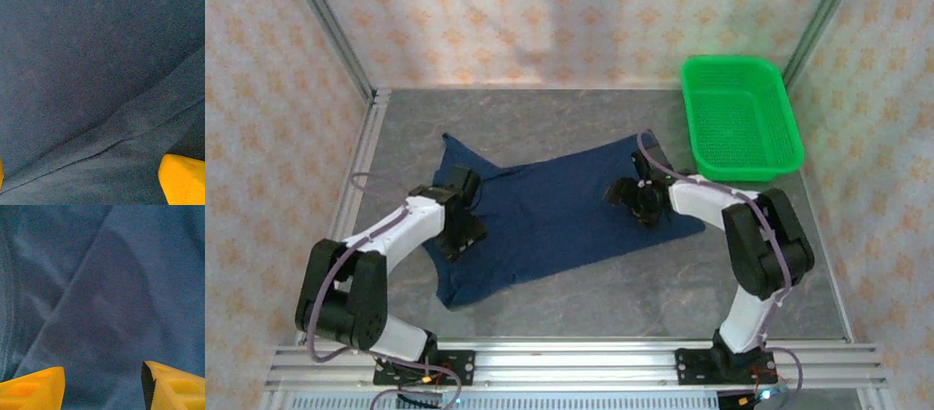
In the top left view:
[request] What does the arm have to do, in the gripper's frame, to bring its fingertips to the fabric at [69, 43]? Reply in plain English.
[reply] The move is 7mm left, 49mm up and 28mm forward.
